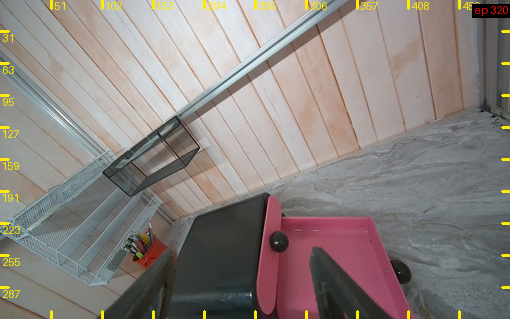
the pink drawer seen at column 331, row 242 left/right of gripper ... right
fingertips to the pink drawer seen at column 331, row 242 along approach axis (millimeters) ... 187
